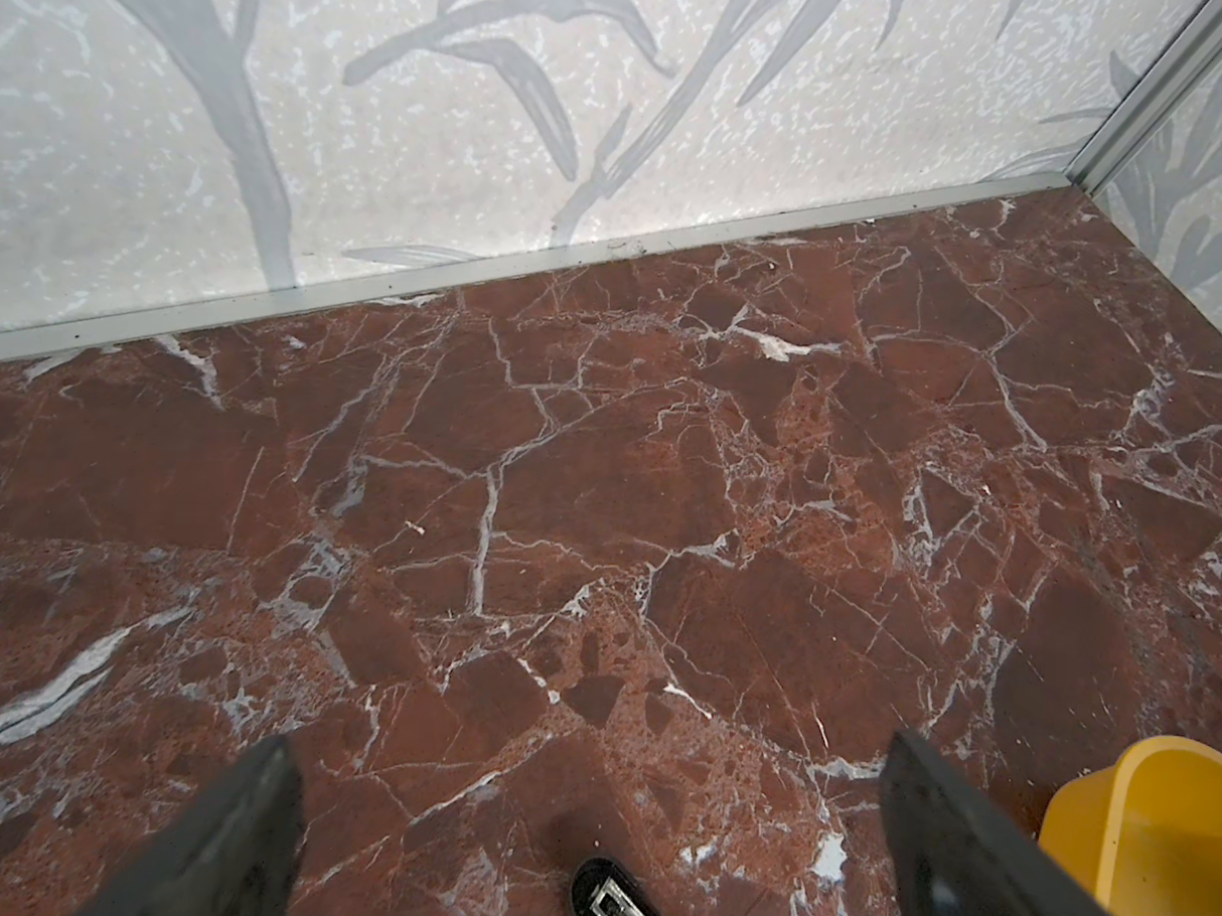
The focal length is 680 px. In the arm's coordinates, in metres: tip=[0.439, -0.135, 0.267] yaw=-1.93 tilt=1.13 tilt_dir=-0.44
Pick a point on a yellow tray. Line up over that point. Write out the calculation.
Yellow tray: pixel (1194, 852)
Going straight down, the gripper lands at: (488, 897)
Gap right in the picture ≈ 0.357 m
Gap up in the picture ≈ 0.014 m
Picture right, in the arm's axes = (cos(yaw), sin(yaw)) = (cos(-1.93), sin(-1.93)) = (-0.352, -0.936)
Picture up, in the arm's axes = (-sin(yaw), cos(yaw)) = (0.936, -0.352)
Move = gap right × picture right + gap up × picture up = 0.357 × (-0.352, -0.936) + 0.014 × (0.936, -0.352) = (-0.113, -0.339) m
Target = tip + move = (0.439, -0.135) + (-0.113, -0.339) = (0.326, -0.474) m
Distance to move = √((-0.113)² + (-0.339)²) = 0.357 m
Already lined up (within 0.02 m)? 0.357 ≥ 0.02, so no
